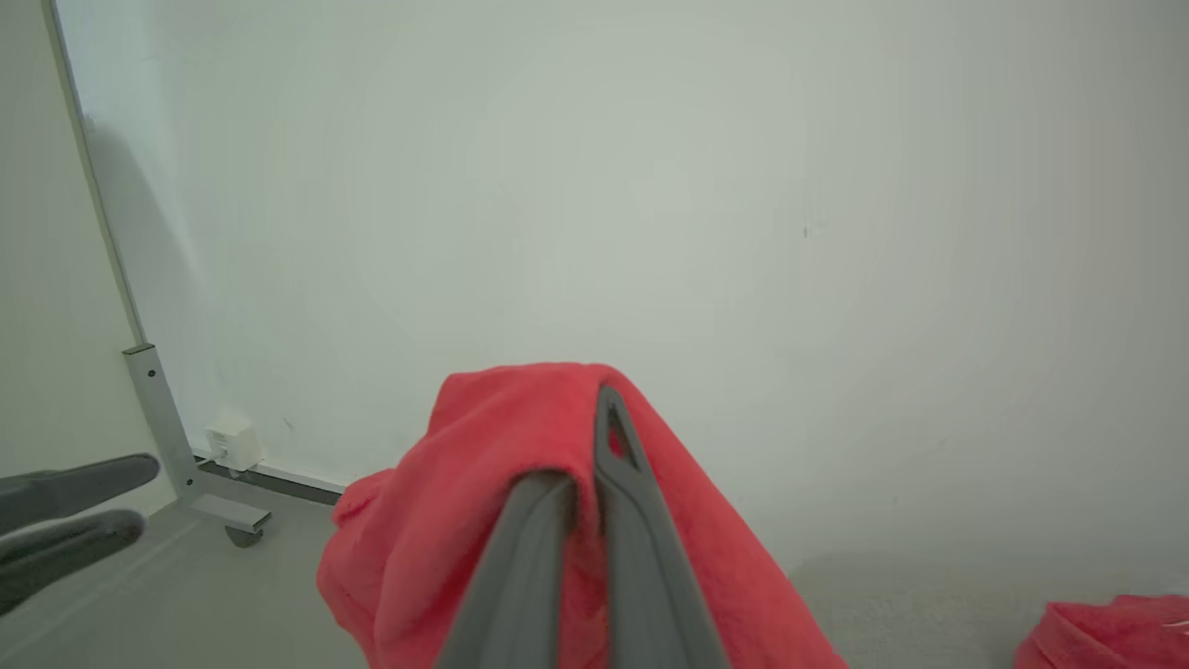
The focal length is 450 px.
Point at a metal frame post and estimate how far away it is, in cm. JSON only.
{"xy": [157, 408], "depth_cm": 73.9}
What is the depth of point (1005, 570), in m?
0.593
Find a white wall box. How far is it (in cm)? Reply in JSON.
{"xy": [231, 444], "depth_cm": 88.6}
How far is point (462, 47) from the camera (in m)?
0.543
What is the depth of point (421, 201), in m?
0.634
